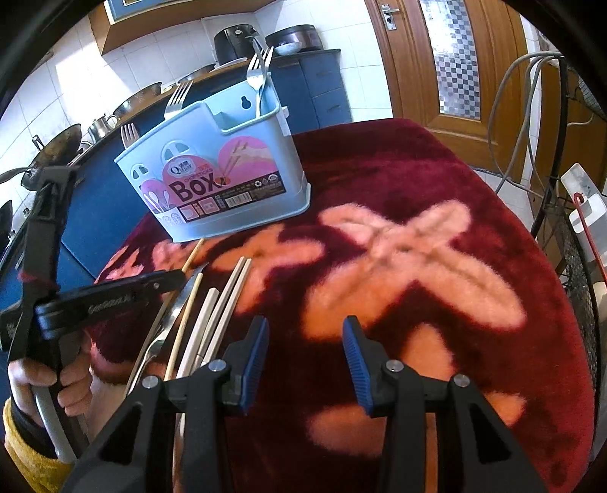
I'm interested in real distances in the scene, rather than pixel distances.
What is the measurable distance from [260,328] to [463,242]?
0.153 metres

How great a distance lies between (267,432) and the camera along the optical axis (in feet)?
0.322

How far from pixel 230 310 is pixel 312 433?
0.323 ft

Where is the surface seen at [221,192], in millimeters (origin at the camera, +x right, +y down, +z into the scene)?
(-81, -70, 212)

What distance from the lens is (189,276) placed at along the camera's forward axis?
205 millimetres

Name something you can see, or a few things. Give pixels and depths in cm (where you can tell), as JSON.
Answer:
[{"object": "loose utensils", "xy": [203, 324], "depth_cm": 15.0}, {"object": "wooden door", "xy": [455, 56]}, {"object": "red cloth", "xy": [417, 266], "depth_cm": 14.2}]

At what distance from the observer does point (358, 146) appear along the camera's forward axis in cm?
31.1

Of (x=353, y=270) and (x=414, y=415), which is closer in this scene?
(x=414, y=415)

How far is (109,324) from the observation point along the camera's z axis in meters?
0.192

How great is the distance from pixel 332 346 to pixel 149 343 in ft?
0.498

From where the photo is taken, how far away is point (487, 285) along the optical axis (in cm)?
11.3

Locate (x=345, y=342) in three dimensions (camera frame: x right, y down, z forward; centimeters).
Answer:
(2.0, 4.0, 11.1)

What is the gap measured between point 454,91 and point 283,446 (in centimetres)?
153.0

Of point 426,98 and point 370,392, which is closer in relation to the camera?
point 370,392

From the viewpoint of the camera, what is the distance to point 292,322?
14.1 centimetres

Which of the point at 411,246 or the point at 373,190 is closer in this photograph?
the point at 411,246

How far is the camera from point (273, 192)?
21.5 centimetres

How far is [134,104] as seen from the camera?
505 millimetres
